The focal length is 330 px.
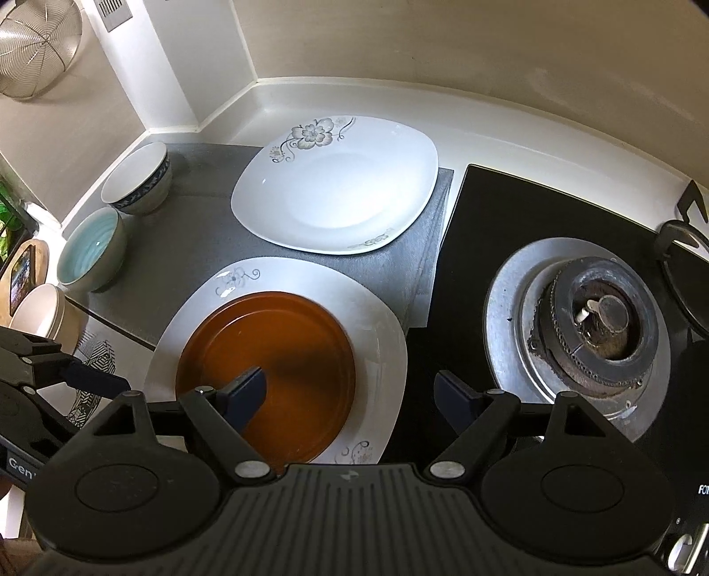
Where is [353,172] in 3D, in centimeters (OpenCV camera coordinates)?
(0.5, -14.5, 36.2)

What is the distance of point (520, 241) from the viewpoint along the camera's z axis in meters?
0.287

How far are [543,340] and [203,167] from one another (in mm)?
459

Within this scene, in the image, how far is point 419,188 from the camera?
0.311m

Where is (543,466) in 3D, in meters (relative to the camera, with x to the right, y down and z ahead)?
(0.040, 0.034, 0.053)

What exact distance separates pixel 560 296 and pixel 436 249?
0.121m

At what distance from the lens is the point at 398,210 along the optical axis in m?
0.313

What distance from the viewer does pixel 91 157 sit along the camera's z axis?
36.1 cm

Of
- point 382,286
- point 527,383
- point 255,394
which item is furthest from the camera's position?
point 382,286

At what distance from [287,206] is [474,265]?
204mm

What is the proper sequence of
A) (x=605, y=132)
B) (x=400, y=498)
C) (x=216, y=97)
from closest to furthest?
(x=400, y=498)
(x=605, y=132)
(x=216, y=97)

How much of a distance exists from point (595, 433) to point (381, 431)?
14.4cm

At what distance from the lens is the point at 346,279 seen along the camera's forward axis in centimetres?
24.8

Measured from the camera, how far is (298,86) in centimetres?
44.1

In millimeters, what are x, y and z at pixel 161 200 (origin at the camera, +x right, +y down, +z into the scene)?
(-253, -132, 381)

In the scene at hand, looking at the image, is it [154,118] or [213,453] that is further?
[154,118]

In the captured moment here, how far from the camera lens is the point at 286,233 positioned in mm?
319

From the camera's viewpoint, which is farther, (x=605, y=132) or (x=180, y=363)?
(x=605, y=132)

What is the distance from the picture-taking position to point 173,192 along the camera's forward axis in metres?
0.402

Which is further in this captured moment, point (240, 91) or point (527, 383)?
point (240, 91)

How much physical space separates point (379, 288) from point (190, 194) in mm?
299

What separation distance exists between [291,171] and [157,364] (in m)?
0.264

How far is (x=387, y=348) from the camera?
0.218m
